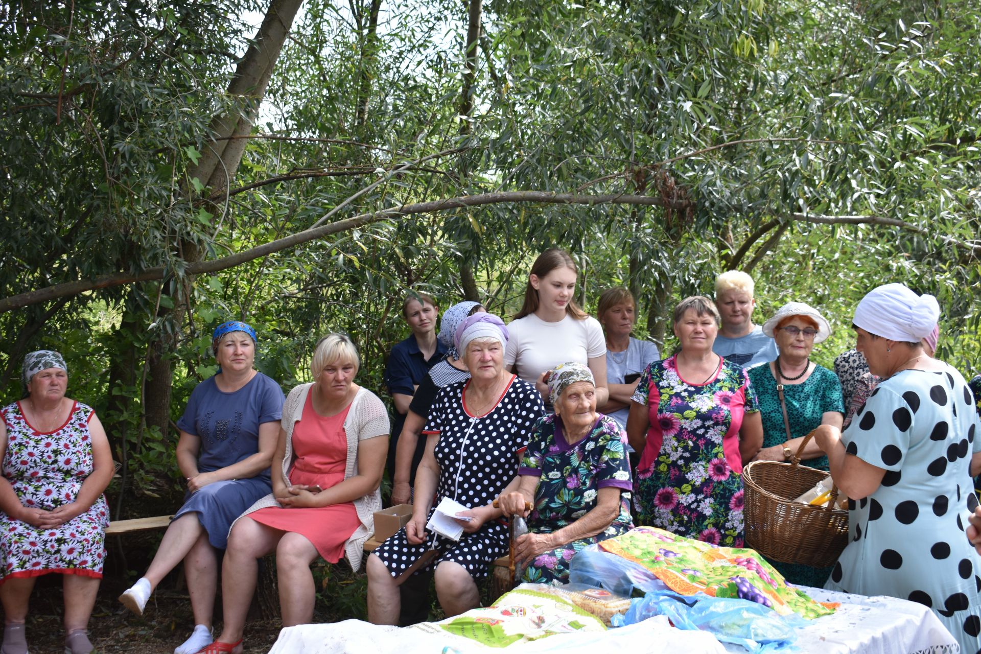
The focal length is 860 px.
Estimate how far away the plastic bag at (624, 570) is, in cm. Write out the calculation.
Edge pixels: (570, 563), (668, 588)
Actual size ≈ 34.8 cm
Size in the image = √((668 - 570)² + (588 - 563)²) = 101 px
Depth = focal length · actual size / size in the image = 860 · 34.8 / 101 = 296.3 cm
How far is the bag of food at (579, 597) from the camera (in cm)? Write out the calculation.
Edge pixels: (523, 582), (614, 615)
Actual size ≈ 32.1 cm
Size in the image = √((614 - 523)² + (615 - 582)²) = 97 px
Depth = focal length · actual size / size in the image = 860 · 32.1 / 97 = 284.6 cm
